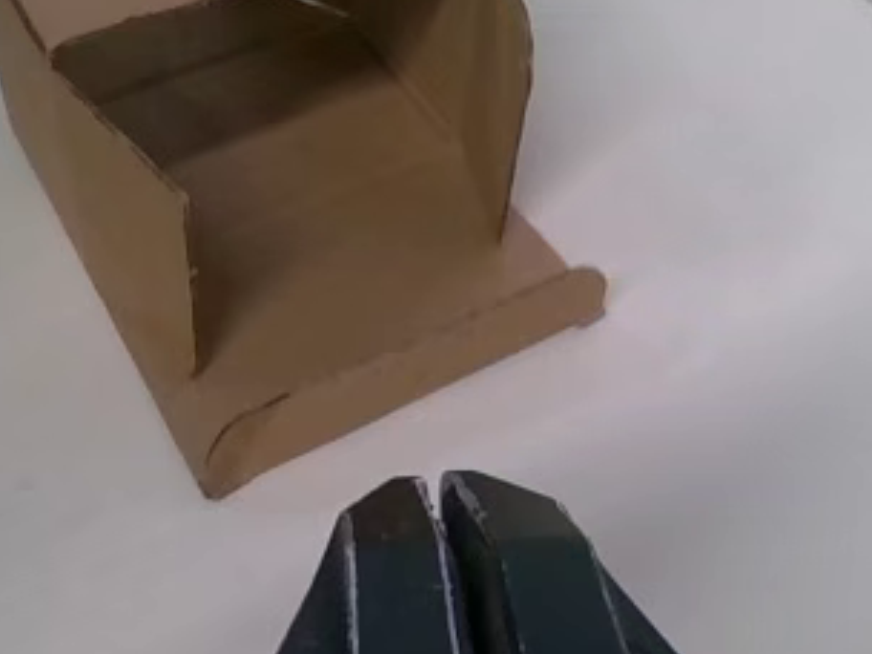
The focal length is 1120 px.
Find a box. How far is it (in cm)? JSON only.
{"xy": [271, 116], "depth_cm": 29.3}
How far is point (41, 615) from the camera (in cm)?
22.4
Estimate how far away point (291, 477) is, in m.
0.240
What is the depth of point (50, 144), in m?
0.259
